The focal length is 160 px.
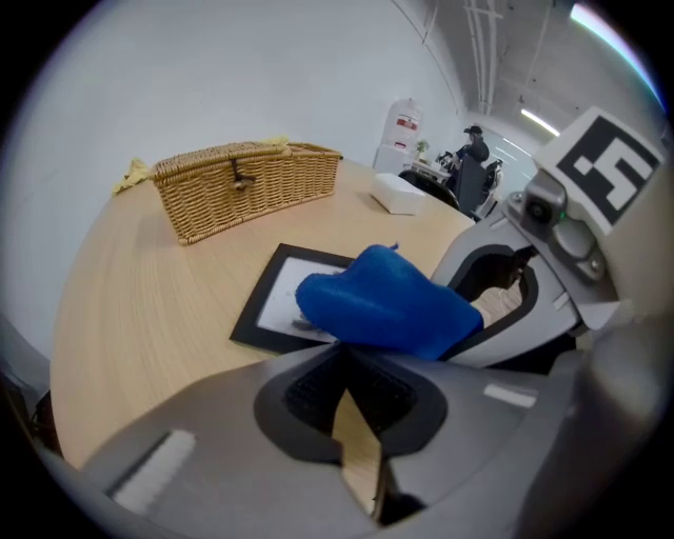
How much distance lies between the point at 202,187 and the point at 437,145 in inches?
123.22

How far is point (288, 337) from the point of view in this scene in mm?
113

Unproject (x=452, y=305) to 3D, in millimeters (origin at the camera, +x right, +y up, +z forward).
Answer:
(64, -21, 78)

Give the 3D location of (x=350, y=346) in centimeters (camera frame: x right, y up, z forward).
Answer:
(0.7, -5.3, 10.1)

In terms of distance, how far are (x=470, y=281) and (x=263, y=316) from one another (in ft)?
0.55

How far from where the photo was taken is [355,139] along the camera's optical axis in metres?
1.01

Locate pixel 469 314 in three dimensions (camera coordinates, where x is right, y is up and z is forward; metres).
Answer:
(0.080, -0.028, 0.080)

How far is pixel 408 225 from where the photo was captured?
0.977 feet

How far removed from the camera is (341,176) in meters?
0.45

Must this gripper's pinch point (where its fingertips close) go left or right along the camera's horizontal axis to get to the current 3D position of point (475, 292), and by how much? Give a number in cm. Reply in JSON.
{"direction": "right", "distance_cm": 10.8}

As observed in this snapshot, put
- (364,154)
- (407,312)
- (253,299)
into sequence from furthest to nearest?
1. (364,154)
2. (253,299)
3. (407,312)

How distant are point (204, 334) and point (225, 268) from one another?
74 millimetres

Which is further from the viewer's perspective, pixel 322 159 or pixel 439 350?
pixel 322 159

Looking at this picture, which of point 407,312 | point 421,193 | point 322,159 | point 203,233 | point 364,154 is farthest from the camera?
point 364,154

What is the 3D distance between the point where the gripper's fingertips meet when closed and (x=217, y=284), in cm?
14.1

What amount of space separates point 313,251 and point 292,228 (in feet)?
0.22

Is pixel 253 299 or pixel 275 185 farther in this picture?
pixel 275 185

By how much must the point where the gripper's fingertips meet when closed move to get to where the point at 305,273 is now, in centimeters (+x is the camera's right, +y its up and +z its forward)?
(-4.3, 4.9, 5.0)

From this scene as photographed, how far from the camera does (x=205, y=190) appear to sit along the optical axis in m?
0.14

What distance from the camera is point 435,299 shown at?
0.252ft

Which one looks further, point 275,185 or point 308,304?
point 275,185

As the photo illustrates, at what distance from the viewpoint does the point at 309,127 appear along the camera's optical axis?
742 millimetres

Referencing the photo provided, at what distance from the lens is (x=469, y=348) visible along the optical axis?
76 mm

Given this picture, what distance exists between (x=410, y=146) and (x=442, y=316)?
1.59 metres

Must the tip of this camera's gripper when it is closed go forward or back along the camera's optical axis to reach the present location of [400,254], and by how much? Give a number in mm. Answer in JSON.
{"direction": "forward", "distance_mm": 116}

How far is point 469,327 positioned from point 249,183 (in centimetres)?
27.0

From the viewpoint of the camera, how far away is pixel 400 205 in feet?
1.01
